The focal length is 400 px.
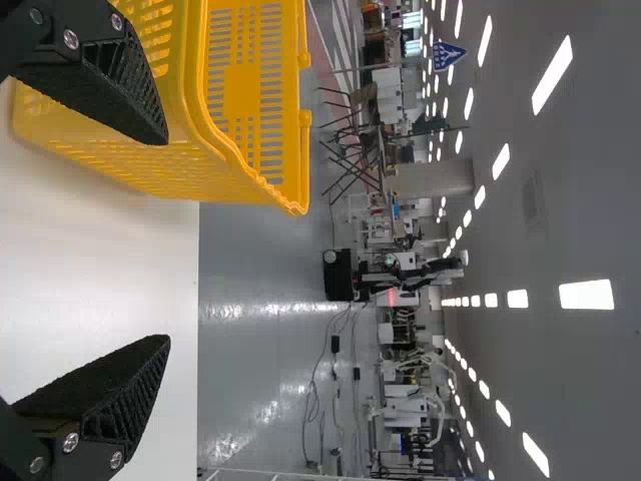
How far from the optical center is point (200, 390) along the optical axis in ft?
6.102

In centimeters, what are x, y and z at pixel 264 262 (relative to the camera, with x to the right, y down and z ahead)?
(-42.3, 16.8, 279.1)

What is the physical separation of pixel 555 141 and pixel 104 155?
194.94 inches

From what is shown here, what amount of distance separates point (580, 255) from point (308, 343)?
9.391 feet

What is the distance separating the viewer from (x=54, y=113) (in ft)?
0.952

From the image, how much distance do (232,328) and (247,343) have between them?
0.234 m

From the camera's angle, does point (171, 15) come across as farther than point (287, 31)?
No

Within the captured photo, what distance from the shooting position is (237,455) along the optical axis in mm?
2180

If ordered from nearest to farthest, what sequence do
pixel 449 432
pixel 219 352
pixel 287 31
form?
pixel 287 31 < pixel 219 352 < pixel 449 432

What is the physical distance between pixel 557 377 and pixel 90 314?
5.490m

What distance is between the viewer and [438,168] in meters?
7.501

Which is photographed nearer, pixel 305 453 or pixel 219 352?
pixel 219 352

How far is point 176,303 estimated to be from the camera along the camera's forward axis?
1.736 feet

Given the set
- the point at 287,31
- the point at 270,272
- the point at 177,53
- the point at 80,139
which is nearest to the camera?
the point at 177,53

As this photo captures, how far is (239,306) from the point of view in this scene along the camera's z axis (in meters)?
2.350

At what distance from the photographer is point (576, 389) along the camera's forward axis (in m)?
4.227

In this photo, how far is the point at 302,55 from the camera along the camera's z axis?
50.6 cm

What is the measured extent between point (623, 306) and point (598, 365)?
2.649ft

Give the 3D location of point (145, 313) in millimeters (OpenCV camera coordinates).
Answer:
(-211, 89, 464)

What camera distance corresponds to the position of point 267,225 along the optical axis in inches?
114.82

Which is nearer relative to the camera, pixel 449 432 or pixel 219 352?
pixel 219 352

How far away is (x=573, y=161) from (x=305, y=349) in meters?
3.250

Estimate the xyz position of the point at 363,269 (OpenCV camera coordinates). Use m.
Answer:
(0.499, 0.405, 5.187)
